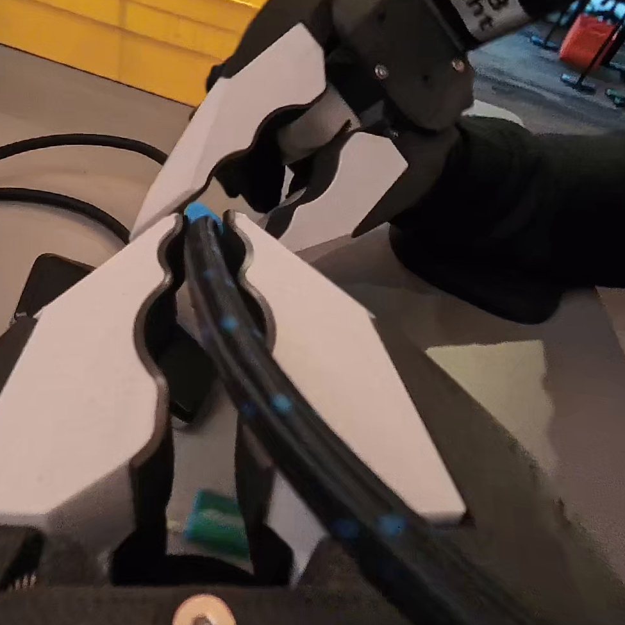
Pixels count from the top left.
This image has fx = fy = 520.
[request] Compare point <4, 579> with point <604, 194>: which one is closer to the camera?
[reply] Point <4, 579>
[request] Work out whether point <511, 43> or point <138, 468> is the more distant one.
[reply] Point <511, 43>
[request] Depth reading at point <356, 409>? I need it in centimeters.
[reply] 8.1 centimetres
